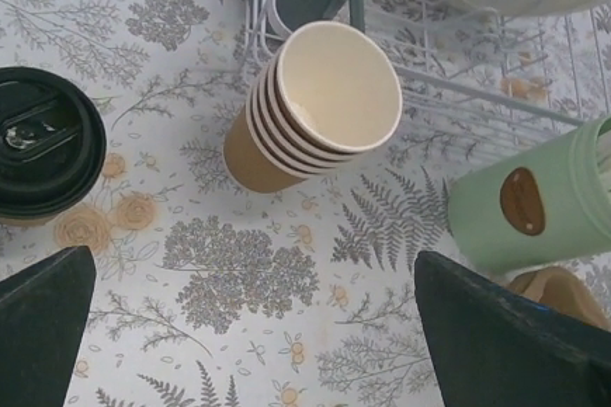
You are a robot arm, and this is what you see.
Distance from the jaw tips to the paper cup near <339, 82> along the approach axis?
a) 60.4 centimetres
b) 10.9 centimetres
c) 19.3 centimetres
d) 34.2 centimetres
c) 19.3 centimetres
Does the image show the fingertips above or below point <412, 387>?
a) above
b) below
a) above
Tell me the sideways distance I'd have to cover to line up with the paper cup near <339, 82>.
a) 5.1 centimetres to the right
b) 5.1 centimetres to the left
a) 5.1 centimetres to the right
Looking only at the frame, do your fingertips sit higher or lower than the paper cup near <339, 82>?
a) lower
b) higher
a) lower
